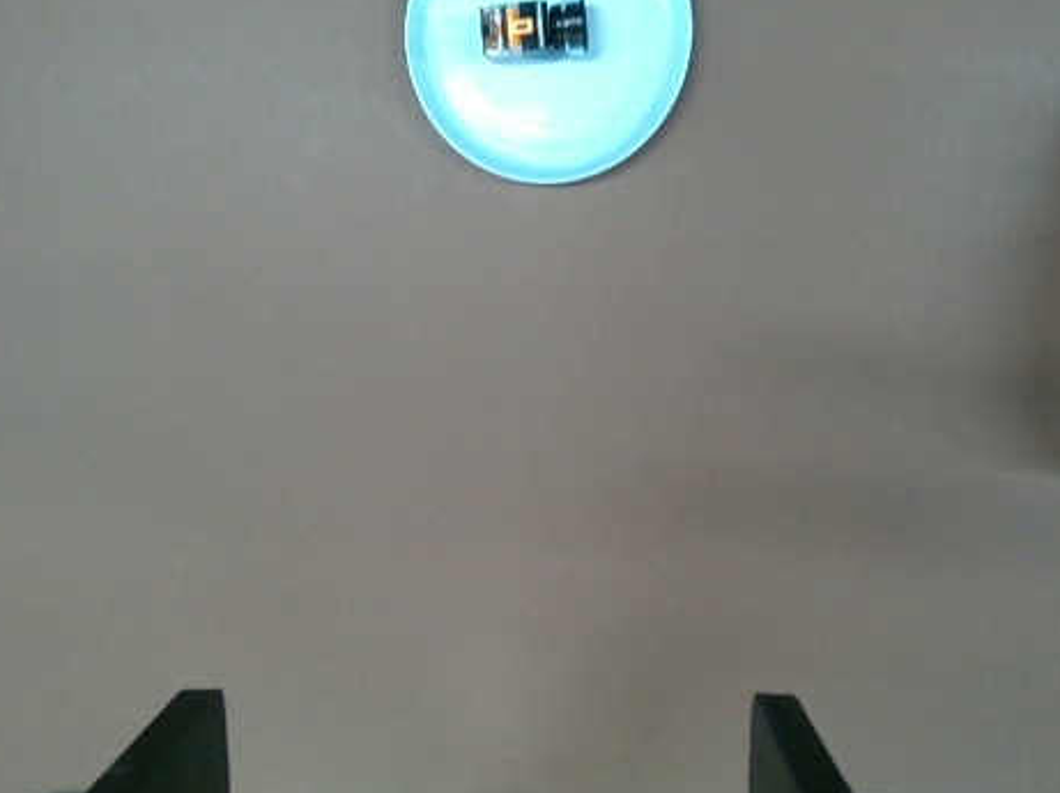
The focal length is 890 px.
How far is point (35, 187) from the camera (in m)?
0.64
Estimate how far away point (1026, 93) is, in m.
0.57
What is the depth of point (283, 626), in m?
0.70
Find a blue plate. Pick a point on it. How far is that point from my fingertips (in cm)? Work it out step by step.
Where the fingertips would meet: at (489, 742), depth ~ 16.4 cm
Blue plate: at (555, 120), depth ~ 59.4 cm
Forward = object depth - fingertip depth = 59.4 - 16.4 = 43.0 cm
Right of the fingertips ~ 1.7 cm
Down from the fingertips ~ -25.2 cm
Distance = sqrt(forward**2 + right**2 + down**2) = sqrt(43.0**2 + 1.7**2 + (-25.2)**2) = 49.9 cm
